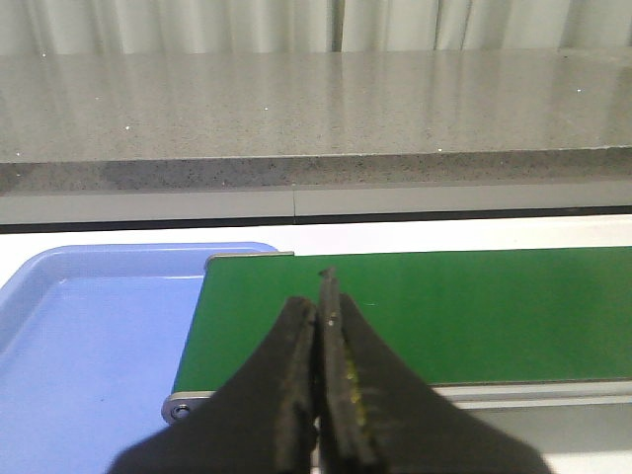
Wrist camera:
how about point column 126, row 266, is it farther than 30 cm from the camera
Yep.
